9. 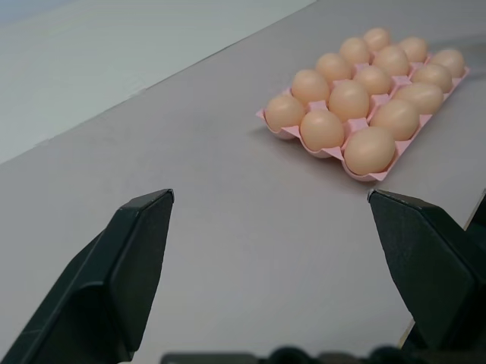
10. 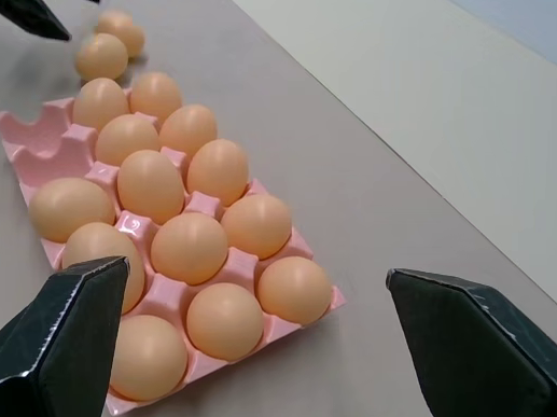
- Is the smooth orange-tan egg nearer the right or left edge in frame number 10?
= left
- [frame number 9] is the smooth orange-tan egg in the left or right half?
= right
